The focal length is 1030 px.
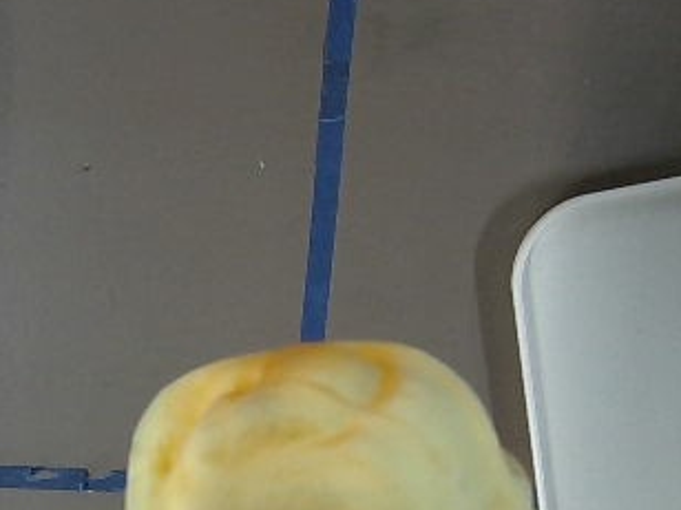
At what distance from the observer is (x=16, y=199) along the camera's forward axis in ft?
1.271

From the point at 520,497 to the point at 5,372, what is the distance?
0.277m

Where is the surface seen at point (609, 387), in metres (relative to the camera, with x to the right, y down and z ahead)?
(0.112, 0.056, 0.434)

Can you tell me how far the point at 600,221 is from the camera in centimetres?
42.0

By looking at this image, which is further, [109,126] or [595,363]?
[595,363]

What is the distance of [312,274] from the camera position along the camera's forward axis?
1.345 feet

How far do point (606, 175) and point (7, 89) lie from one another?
0.767 ft

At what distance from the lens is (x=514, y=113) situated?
0.410m

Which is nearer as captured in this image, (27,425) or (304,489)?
(304,489)

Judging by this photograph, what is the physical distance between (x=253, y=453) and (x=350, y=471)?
17 millimetres

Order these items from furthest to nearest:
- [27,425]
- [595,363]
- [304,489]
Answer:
[595,363], [27,425], [304,489]

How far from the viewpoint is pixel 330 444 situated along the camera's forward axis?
0.529ft

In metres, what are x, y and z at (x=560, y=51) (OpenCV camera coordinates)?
(0.084, -0.077, 0.408)

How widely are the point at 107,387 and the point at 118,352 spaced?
0.016 meters

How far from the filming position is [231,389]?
17.5 centimetres

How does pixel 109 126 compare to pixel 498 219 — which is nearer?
pixel 109 126

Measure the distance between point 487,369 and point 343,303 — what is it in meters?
0.067

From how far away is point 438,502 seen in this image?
0.523ft

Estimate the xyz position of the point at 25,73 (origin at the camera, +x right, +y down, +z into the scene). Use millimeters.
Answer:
(-116, -67, 380)

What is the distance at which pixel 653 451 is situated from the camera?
17.45 inches

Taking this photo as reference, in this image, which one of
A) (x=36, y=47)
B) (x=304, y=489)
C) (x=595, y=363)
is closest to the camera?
(x=304, y=489)

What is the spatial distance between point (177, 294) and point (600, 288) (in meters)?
0.171

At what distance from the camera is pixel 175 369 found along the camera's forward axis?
1.342 ft
